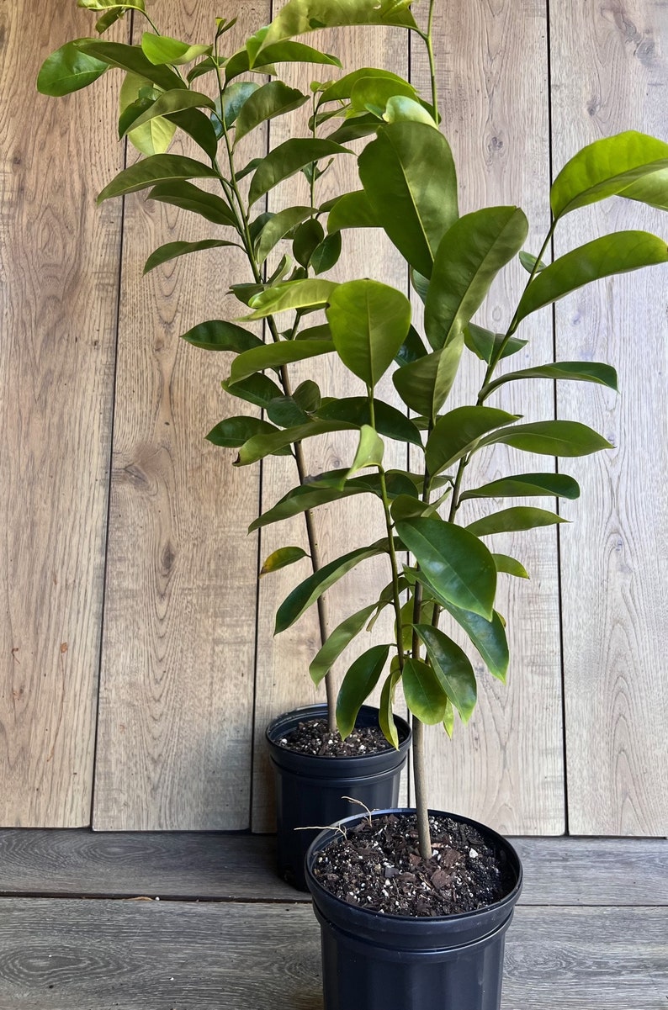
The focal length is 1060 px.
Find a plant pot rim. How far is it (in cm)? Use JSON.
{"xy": [415, 918], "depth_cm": 80.4}
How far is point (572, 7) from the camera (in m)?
1.319
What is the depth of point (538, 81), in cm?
131.2
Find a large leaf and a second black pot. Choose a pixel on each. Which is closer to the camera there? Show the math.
Large leaf: pixel (410, 189), depth ≈ 74.9 cm
Second black pot: pixel (326, 785), depth ≈ 111.1 cm
Comparison: 74.9 < 111.1
Closer to the camera: large leaf
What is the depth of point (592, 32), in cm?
131.7
